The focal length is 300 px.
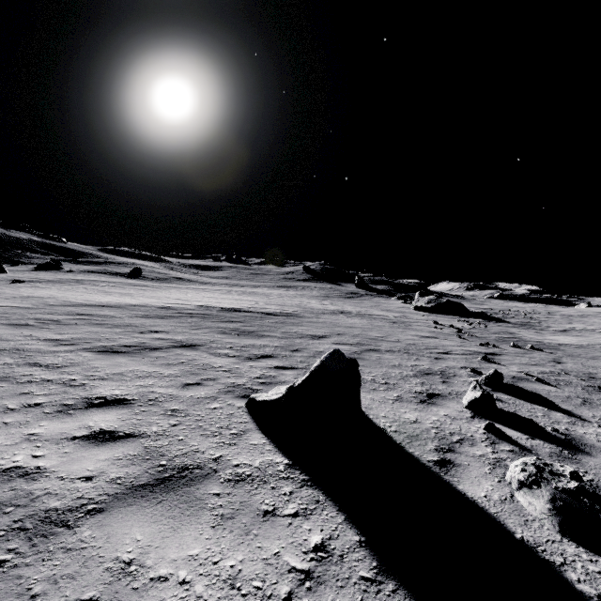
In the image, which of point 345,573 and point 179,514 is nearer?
point 345,573

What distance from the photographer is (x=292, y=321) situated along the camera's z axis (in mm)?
15297

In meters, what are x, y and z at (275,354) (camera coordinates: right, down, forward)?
(-0.69, 1.51, 8.39)

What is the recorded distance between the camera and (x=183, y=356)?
724 cm

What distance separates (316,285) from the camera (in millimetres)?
67125

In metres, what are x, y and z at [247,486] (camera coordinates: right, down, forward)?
(-0.50, 1.76, 2.83)

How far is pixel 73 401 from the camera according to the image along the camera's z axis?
4.22 meters

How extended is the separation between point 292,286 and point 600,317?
47.7 m

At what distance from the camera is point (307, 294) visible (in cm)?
4731

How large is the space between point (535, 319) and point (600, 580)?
38702 mm

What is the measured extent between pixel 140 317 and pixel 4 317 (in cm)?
393

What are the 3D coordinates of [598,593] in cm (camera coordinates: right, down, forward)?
(211, 207, 212)

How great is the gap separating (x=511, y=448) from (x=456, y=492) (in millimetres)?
1778

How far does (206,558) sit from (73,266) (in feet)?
182

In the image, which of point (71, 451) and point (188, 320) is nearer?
point (71, 451)

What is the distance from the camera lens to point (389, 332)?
1461 centimetres

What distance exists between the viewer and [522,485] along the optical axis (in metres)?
3.12

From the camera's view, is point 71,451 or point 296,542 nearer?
point 296,542

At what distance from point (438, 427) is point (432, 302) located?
34277 millimetres

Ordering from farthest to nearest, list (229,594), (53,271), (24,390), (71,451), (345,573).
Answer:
(53,271) > (24,390) > (71,451) > (345,573) > (229,594)

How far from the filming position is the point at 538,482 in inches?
120

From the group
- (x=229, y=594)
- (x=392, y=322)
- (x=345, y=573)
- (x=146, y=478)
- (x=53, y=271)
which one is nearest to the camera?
(x=229, y=594)

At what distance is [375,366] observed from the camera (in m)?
8.17
